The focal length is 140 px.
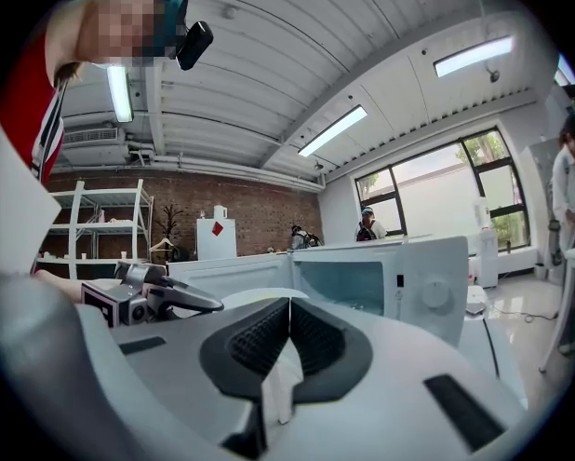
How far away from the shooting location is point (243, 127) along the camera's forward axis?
1.771m

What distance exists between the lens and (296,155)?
2.652 meters

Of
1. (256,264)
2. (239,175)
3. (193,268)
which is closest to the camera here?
(193,268)

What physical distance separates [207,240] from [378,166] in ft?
11.464

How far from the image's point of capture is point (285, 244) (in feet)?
10.031

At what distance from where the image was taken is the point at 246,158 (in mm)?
2557

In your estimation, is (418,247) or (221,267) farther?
(221,267)

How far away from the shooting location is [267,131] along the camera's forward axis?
1.934m

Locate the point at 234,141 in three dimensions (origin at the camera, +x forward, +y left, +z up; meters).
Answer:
(2.037, 0.901, 1.492)

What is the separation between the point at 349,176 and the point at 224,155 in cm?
278.6

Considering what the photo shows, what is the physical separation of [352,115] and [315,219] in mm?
2654

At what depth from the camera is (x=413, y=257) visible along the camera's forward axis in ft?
0.511

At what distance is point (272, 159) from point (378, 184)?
2.355 m

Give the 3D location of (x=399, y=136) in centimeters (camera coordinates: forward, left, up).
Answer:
(197.0, -217.4, 182.4)

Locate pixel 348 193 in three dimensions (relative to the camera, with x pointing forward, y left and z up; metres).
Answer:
(3.148, -1.461, 0.893)

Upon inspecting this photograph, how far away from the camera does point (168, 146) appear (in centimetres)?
175.8

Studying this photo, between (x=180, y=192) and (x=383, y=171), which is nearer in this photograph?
(x=180, y=192)

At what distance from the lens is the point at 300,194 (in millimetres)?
3561

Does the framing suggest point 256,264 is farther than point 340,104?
No

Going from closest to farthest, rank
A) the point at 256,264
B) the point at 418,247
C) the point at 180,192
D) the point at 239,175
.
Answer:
the point at 418,247 → the point at 256,264 → the point at 180,192 → the point at 239,175

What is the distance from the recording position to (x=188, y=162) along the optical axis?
181.7 cm

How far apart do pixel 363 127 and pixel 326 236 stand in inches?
104.01

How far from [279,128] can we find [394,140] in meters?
2.231
